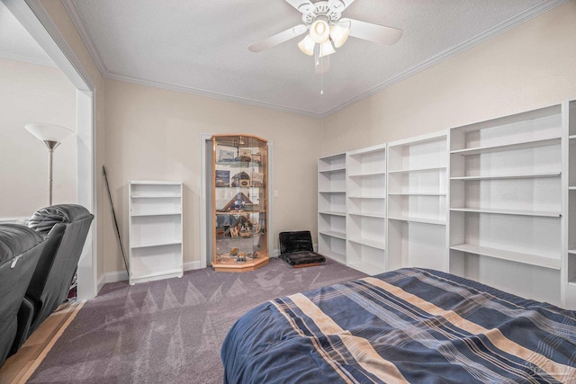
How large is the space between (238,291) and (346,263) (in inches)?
69.2

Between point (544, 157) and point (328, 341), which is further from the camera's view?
point (544, 157)

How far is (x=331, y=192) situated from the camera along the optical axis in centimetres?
407

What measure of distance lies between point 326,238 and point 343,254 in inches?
17.0

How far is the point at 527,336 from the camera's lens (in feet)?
3.23

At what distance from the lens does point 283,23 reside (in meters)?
2.19

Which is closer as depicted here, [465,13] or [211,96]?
[465,13]

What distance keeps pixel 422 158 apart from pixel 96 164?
3.93 metres

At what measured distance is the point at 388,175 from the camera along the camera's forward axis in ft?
10.1

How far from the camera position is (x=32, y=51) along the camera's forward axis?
2594 millimetres

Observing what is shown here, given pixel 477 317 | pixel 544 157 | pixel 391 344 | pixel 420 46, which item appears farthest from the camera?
pixel 420 46

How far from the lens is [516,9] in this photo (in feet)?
6.57

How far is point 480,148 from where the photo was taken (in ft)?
7.11

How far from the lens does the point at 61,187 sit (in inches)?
112

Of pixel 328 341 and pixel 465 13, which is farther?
pixel 465 13

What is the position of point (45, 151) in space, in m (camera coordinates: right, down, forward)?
(-2.92, -0.49, 2.79)

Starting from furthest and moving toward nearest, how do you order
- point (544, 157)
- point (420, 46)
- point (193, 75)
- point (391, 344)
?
point (193, 75), point (420, 46), point (544, 157), point (391, 344)

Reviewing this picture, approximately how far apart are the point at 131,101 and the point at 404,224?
4124mm

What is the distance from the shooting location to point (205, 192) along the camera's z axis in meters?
3.63

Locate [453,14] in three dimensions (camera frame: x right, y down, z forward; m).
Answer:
(1.47, -1.58, 2.06)

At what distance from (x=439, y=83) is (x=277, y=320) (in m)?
3.12

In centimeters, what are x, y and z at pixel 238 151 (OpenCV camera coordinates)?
(-80, -65, 369)

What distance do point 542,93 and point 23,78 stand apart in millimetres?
5359
